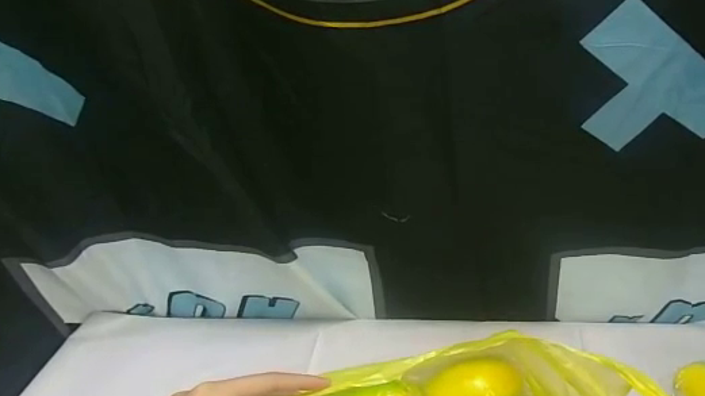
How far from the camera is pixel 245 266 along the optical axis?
0.720 m

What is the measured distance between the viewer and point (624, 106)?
1.680 feet

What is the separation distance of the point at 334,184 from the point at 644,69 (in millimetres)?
300

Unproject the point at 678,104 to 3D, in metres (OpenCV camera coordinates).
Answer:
(0.270, -0.089, 0.514)

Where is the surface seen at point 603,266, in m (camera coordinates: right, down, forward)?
(0.259, 0.079, 0.648)

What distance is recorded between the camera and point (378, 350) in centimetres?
69.1

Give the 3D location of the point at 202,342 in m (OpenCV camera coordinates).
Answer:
(-0.154, 0.172, 0.737)

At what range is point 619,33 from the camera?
0.470 metres

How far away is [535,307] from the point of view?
27.11 inches

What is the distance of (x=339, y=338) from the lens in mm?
720

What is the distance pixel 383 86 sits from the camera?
550 millimetres

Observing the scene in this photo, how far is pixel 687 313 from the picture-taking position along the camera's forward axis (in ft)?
2.193

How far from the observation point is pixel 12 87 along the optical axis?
61.3 centimetres
